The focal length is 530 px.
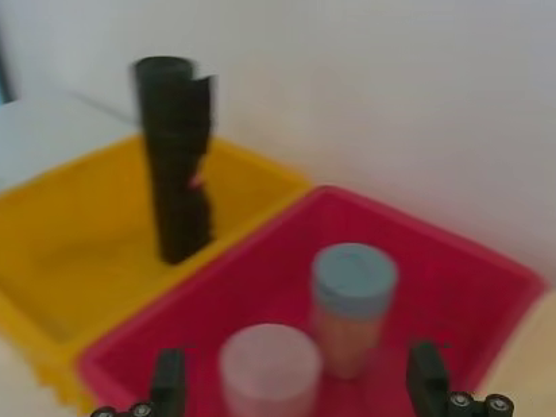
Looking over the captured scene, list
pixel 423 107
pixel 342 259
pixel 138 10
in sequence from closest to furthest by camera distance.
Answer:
pixel 342 259 → pixel 423 107 → pixel 138 10

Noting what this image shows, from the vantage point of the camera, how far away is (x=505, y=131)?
0.382m

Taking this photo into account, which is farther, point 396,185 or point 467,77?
point 396,185

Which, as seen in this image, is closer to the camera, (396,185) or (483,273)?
(483,273)

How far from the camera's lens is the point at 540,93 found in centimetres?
35.6

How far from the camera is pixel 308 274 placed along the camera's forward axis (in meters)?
0.436

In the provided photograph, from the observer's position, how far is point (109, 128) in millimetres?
646

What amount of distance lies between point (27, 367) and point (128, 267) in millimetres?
119

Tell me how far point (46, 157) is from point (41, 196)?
171 mm

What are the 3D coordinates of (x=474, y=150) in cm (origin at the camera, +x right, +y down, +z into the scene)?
(14.8, -4.3, 40.2)

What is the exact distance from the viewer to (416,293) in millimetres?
394

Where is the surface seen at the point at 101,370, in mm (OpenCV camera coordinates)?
(-97, 89, 284)

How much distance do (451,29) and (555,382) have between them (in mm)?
253

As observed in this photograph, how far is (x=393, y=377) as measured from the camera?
1.173 feet

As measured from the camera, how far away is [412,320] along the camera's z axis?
0.396m

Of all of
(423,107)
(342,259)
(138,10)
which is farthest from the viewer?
(138,10)

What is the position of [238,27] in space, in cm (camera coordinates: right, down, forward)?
(-3.6, -16.4, 49.1)

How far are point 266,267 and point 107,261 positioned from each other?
0.156m

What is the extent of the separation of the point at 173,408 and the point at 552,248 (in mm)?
344

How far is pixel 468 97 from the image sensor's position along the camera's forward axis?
0.388 meters

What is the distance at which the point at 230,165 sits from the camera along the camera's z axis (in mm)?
468

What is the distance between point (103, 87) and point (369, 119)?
37.4 cm
